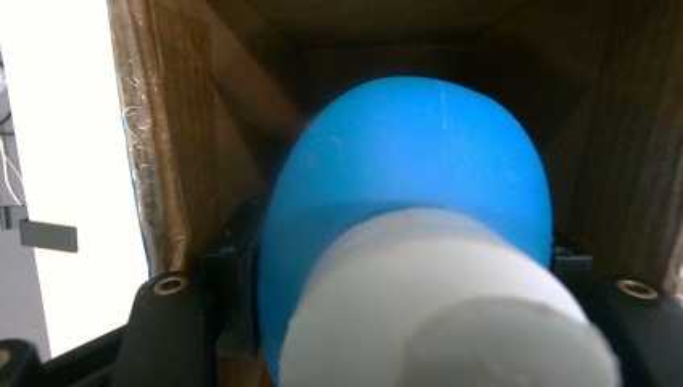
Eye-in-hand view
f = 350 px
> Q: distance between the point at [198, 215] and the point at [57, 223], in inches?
10.7 inches.
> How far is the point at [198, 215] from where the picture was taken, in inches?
3.0 inches.
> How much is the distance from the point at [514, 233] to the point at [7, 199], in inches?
14.2 inches.
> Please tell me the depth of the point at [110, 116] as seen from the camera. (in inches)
9.7 inches.
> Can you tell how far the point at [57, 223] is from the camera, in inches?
10.6 inches.
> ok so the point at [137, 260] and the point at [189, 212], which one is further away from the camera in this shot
The point at [137, 260].
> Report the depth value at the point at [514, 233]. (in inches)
3.3 inches.
